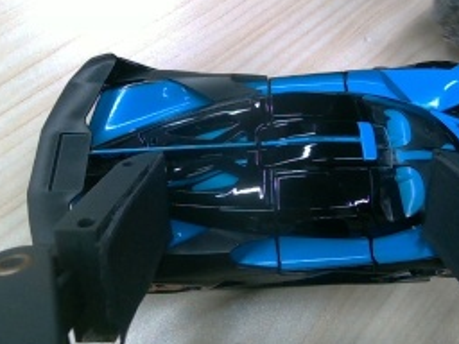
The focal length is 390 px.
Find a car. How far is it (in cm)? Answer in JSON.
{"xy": [298, 151], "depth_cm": 9.7}
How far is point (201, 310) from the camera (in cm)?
11.9
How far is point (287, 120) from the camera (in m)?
0.10
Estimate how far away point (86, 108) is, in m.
0.10
